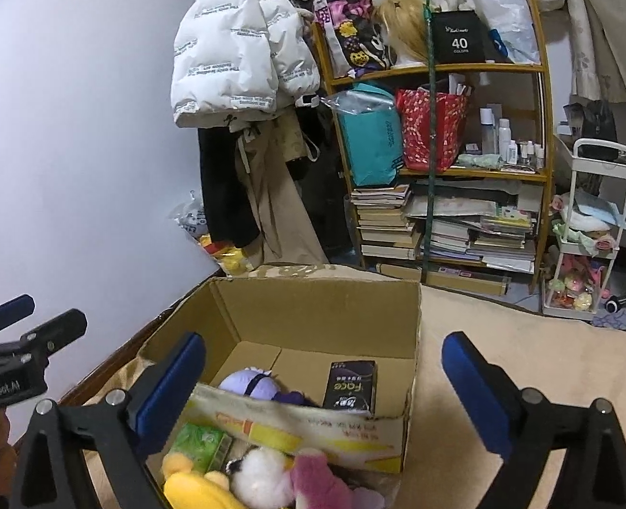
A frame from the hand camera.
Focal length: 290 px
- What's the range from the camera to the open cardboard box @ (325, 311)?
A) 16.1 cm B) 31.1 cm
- B) 31.1 cm
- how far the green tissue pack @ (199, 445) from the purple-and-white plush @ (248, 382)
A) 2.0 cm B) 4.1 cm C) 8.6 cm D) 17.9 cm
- C) 8.6 cm
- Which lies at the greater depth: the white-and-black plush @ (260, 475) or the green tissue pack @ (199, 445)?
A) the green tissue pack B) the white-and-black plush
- A) the green tissue pack
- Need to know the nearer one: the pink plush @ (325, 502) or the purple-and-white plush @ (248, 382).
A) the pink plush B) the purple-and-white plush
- A) the pink plush
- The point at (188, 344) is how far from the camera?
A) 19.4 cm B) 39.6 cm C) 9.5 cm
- C) 9.5 cm
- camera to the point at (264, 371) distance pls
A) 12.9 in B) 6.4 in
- A) 12.9 in
